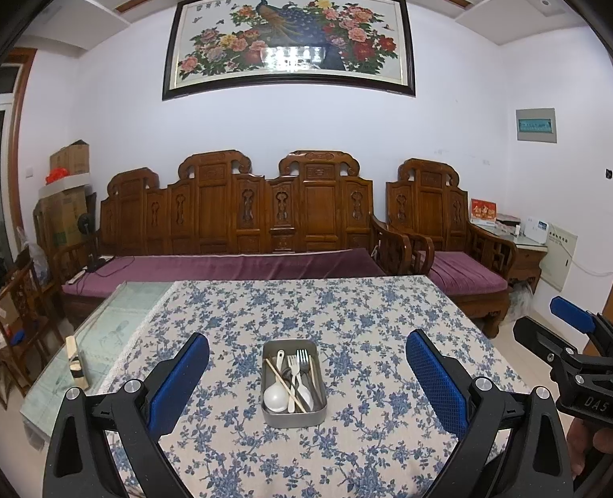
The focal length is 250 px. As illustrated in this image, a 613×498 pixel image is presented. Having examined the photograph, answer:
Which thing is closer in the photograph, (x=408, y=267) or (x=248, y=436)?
(x=248, y=436)

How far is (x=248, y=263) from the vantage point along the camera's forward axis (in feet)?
4.526

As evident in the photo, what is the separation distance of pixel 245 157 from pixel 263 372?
4.545ft

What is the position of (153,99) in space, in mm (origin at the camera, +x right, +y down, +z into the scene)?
(-1135, -1142, 1322)

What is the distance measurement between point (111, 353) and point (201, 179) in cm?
128.0

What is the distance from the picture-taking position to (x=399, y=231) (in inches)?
48.90

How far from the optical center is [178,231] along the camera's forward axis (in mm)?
1535

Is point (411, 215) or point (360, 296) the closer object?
point (360, 296)

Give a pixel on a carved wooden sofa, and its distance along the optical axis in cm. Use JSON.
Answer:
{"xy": [237, 232], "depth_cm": 155.7}

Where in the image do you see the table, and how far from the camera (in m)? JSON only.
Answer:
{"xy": [389, 312], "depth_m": 0.742}

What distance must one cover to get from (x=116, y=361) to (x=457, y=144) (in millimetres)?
2278

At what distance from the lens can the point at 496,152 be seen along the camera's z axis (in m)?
1.520

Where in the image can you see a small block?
(77, 364)

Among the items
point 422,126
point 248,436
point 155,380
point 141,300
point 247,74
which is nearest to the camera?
point 155,380

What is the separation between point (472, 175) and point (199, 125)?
2.073m

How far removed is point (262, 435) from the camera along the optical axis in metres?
0.353

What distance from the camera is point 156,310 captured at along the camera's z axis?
71.9 cm

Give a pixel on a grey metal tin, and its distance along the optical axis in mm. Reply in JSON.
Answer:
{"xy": [295, 418], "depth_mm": 359}

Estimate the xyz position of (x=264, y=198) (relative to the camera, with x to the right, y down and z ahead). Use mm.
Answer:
(-269, -331, 1553)

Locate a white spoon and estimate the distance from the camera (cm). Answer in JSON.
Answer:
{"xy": [277, 398], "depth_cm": 41.5}

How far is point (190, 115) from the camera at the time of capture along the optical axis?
1401 mm

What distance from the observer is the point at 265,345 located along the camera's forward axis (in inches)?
21.01
